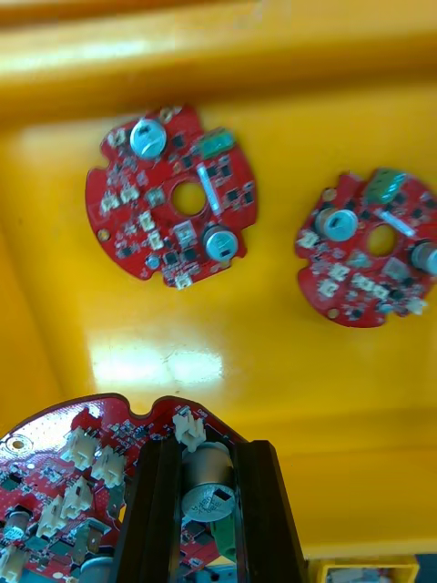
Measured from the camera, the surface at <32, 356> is 9.0 inches away.
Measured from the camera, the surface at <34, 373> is 8.9 inches away.
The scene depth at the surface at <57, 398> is 9.9 inches.
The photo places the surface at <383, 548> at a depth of 9.1 inches.
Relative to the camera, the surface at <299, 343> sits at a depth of 9.4 inches.
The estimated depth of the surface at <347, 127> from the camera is 7.2 inches.
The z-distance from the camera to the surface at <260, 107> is 7.1 inches.
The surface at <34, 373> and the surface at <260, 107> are 8.1 inches apart.
